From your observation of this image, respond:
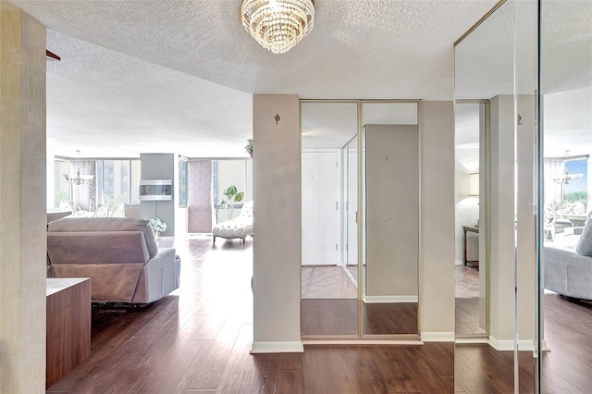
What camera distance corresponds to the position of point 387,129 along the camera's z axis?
339 centimetres

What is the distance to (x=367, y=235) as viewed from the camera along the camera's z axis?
3523 mm

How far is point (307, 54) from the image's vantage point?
197cm

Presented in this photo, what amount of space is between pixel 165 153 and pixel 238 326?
7053mm

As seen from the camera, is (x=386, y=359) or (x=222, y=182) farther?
(x=222, y=182)

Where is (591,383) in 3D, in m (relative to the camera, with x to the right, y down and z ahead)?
(1.09, 0.69, 1.13)

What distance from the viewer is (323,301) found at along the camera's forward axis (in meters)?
3.20

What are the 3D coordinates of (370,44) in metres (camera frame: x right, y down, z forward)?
(0.45, -0.92, 1.85)

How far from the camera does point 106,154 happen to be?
9398 millimetres

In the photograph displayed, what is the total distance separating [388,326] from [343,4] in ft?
9.54

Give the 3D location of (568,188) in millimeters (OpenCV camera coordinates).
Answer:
(1095, -35, 1229)

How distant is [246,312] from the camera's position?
366cm

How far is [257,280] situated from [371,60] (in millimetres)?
2032

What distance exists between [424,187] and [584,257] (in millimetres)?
1855

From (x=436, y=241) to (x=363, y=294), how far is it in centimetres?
108

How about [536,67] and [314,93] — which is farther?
[314,93]

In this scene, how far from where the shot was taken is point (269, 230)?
2807mm

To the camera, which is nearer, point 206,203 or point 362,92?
point 362,92

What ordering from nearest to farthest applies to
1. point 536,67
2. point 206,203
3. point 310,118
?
point 536,67
point 310,118
point 206,203

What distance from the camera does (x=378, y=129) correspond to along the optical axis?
3.39 metres

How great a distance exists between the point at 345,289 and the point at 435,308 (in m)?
0.87

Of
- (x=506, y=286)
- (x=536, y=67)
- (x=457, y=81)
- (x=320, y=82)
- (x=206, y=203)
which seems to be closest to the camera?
(x=536, y=67)

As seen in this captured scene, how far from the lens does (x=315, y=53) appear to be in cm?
196
